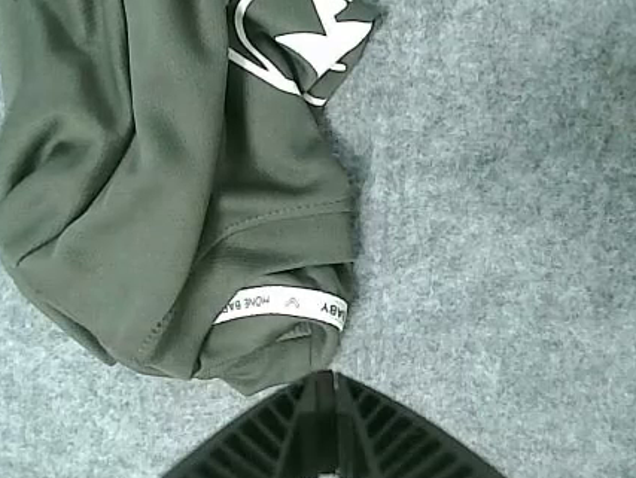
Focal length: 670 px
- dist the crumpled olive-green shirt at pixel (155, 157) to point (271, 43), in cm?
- About 5.5 cm apart.
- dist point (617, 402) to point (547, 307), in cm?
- About 4.2 cm apart.
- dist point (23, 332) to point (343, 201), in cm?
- About 14.6 cm apart.
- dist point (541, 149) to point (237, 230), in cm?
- About 11.0 cm apart.
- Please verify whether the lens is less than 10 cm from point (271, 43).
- No
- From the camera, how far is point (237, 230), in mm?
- 237 mm or so.
